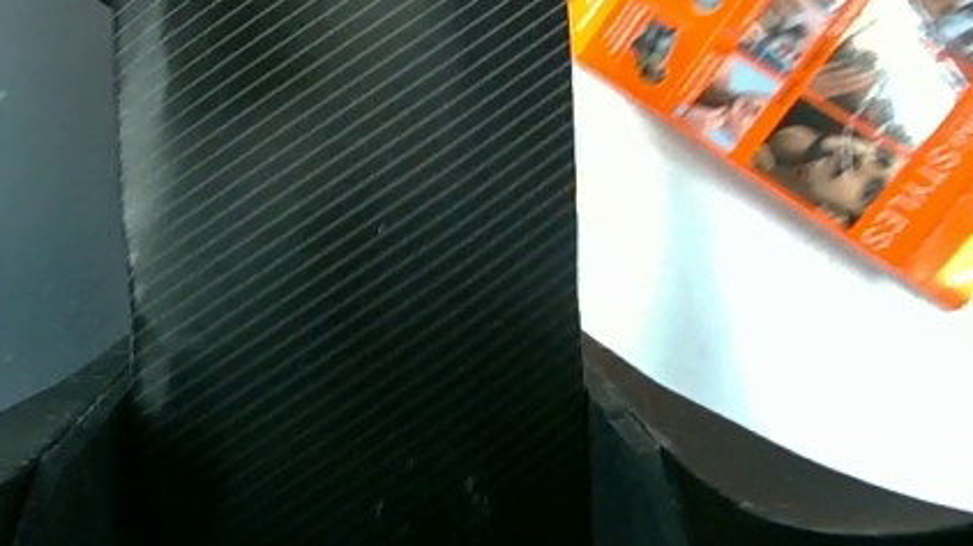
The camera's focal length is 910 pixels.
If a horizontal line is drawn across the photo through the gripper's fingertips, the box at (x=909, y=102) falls above it.
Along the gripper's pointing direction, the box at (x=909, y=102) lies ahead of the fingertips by 133 mm.
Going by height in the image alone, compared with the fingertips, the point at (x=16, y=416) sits lower.
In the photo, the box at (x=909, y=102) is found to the right of the gripper.
